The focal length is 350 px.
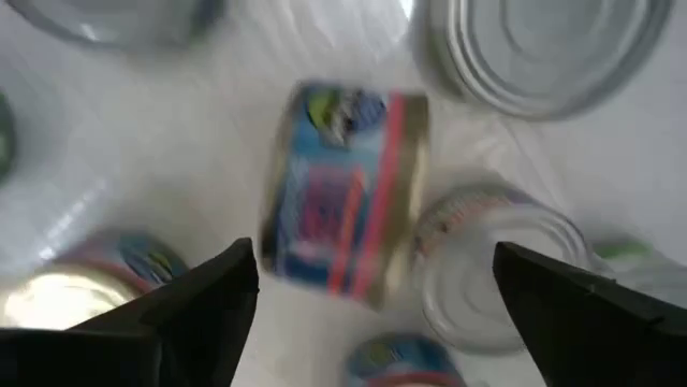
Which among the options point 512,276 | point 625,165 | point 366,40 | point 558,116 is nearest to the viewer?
point 512,276

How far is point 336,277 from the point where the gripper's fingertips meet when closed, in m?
0.016

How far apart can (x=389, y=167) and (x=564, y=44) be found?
3.69 inches

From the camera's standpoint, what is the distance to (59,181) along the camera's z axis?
183 mm

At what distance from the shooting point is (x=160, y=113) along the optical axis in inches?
6.81

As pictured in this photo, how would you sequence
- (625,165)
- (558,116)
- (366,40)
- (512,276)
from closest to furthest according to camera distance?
(512,276) < (558,116) < (366,40) < (625,165)

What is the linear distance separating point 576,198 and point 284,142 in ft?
0.555

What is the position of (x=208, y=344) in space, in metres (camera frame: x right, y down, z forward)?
(-0.030, 0.032, 0.074)

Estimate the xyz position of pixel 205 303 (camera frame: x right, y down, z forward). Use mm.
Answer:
(-30, 22, 72)

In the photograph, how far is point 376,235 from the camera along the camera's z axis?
10.4cm

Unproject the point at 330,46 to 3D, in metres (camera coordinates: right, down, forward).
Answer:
(-0.009, -0.070, 0.164)

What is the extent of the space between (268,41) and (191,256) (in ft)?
0.409

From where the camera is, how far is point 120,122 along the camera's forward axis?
0.174 m

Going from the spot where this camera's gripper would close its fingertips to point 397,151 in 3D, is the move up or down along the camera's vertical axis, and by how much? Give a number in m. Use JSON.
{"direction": "up", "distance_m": 0.032}

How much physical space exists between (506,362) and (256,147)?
8.12 inches

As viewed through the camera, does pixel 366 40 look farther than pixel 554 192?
No

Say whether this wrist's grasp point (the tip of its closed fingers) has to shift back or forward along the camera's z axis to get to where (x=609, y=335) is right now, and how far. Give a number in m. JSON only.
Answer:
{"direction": "back", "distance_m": 0.044}

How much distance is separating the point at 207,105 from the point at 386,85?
0.089 metres

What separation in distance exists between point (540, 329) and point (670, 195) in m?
0.172

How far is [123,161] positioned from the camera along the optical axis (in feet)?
0.593

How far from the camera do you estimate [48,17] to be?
0.128 metres

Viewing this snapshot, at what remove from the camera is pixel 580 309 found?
72 mm

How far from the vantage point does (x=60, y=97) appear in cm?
16.9

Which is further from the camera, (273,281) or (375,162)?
(273,281)

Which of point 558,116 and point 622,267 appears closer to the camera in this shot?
point 558,116

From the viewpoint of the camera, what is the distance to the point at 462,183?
0.187m

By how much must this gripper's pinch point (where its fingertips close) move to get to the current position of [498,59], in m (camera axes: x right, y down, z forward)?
(0.048, -0.072, 0.027)
